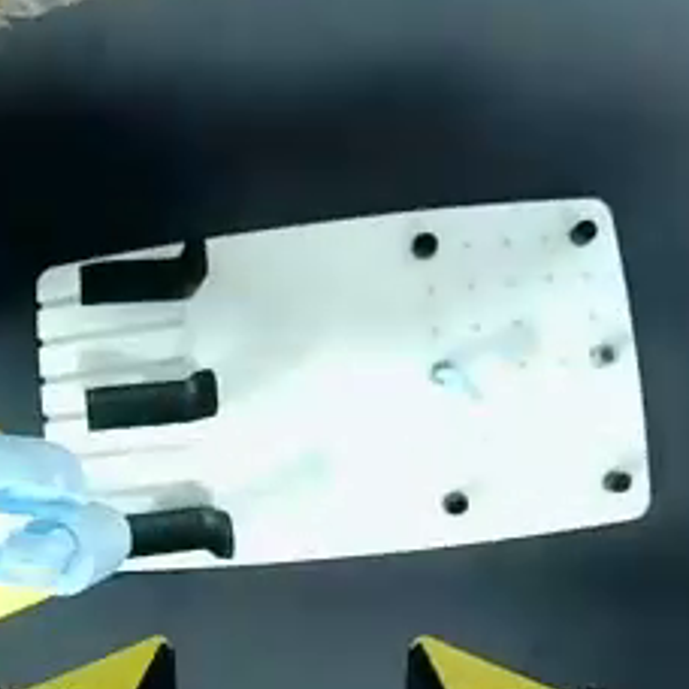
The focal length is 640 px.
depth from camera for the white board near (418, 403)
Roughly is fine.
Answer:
29 centimeters
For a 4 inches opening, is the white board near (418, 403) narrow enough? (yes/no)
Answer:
No
